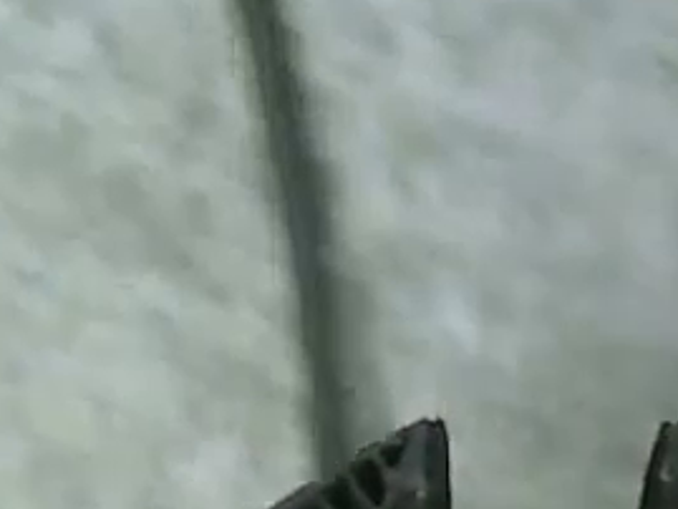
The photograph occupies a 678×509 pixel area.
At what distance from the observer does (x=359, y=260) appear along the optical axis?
0.152 metres

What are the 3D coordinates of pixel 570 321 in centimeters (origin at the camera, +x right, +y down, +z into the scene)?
(3.0, 0.9, 14.8)

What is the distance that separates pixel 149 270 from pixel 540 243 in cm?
5.1

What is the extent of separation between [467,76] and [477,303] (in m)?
0.030

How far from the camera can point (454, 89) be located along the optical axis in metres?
0.153

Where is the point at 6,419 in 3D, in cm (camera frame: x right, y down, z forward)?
(-4.2, 2.1, 15.6)

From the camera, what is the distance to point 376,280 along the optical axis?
0.152 meters

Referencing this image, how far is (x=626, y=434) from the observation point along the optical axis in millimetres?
145

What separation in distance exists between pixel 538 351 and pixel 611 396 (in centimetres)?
1.1

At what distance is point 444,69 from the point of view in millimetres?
153

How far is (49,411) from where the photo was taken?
0.510 feet

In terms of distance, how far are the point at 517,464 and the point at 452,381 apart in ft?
0.045

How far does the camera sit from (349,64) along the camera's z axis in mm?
155

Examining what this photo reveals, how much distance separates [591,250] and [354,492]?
0.171ft

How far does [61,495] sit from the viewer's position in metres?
0.154

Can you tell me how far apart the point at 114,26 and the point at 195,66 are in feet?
0.040

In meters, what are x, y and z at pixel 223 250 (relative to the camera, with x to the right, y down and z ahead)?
(-0.015, 0.000, 0.155)

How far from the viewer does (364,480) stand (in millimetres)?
119
